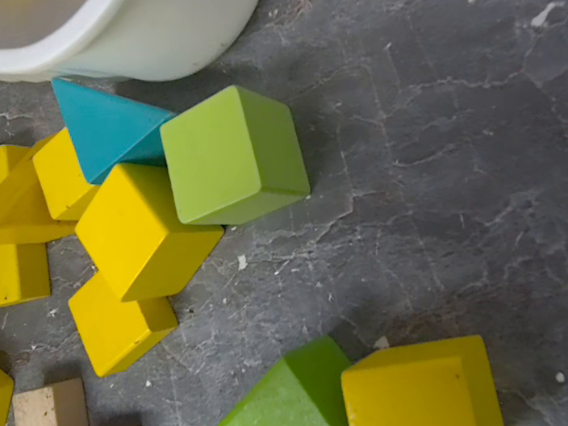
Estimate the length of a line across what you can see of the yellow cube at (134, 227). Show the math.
Physical size ≈ 4.1 cm
Edge pixels: (97, 190), (188, 282)
Size in the image = √((188 - 97)² + (282 - 190)²) = 129 px
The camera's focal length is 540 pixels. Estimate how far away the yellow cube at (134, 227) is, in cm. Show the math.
Depth = focal length × physical size / size in the image = 540 × 4.1 / 129 = 17.2 cm
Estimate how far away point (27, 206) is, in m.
0.19
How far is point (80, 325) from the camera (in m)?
0.20
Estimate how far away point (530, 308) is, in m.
0.14
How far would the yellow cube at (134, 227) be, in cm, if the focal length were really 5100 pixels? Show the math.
Depth = focal length × physical size / size in the image = 5100 × 4.1 / 129 = 162.1 cm
